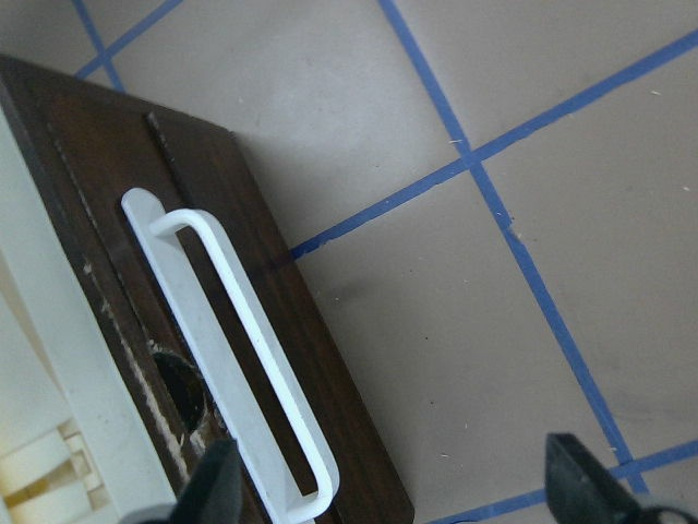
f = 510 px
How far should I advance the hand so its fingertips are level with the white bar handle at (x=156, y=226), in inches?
3.7

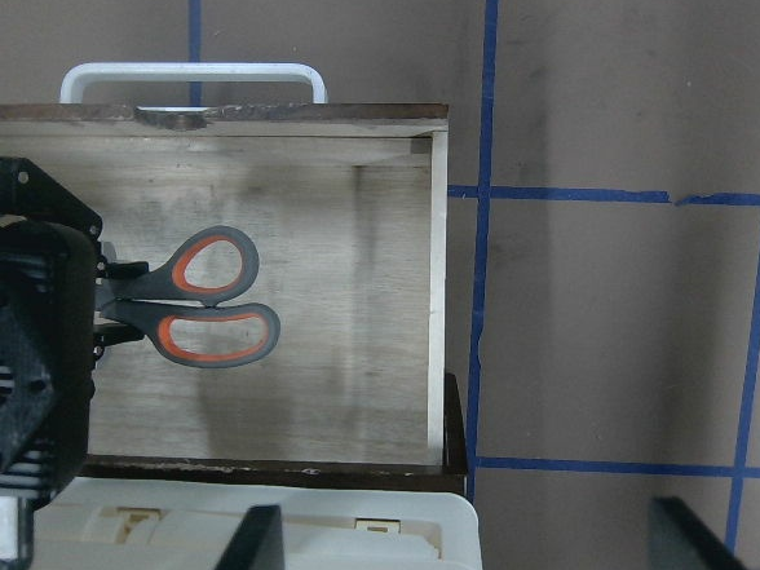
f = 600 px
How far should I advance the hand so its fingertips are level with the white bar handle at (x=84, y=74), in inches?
8.7

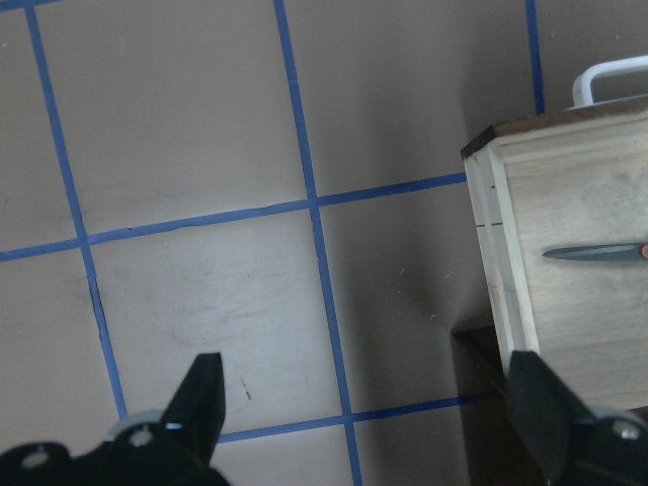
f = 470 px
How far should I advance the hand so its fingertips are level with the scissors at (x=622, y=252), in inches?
8.4

